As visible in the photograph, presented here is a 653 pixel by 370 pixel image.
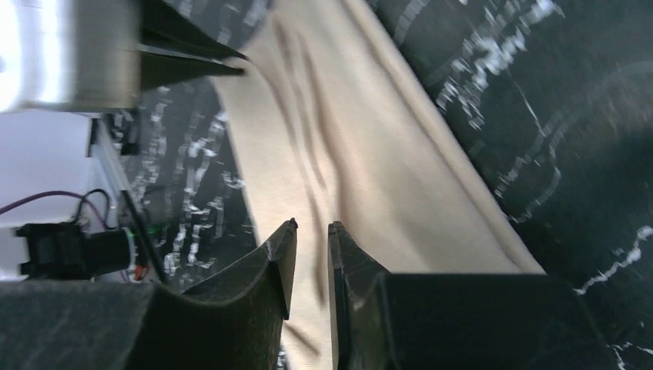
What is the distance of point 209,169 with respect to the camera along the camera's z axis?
339 mm

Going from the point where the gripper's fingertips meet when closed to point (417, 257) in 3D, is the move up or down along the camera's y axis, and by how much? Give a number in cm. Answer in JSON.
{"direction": "down", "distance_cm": 1.9}

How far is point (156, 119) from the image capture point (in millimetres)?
428

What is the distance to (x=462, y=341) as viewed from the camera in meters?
0.03

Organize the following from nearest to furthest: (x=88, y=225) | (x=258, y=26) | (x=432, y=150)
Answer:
(x=432, y=150) < (x=258, y=26) < (x=88, y=225)

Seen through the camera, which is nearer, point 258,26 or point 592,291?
point 592,291

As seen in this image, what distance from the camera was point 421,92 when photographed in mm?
171

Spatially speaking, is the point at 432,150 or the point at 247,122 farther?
the point at 247,122

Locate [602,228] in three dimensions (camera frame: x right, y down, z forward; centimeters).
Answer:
(10.7, 1.6, 12.8)

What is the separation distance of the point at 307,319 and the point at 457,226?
0.13 m

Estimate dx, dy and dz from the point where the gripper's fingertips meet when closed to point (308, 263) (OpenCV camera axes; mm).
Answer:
(-5, 34, 81)

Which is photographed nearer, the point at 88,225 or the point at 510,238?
the point at 510,238

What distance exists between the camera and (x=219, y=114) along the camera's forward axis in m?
0.32

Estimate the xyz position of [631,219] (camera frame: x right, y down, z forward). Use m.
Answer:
(0.112, 0.011, 0.122)

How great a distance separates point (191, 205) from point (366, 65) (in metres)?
0.27

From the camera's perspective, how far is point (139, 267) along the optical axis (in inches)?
19.45

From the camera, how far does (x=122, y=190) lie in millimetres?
548

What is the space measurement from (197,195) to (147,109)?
6.89 inches

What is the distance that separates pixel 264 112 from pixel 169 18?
0.09m

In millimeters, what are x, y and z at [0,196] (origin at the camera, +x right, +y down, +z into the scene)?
(-618, 15, 625)

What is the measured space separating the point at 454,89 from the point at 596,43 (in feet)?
0.18

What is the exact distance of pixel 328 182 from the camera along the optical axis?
8.34 inches

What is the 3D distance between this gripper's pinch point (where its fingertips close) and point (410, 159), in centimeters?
6.7

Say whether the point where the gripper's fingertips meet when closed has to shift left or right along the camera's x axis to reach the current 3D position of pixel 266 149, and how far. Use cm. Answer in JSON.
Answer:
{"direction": "left", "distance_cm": 3.9}

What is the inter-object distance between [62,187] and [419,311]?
862 mm

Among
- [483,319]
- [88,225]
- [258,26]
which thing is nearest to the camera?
[483,319]

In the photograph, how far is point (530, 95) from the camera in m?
0.14
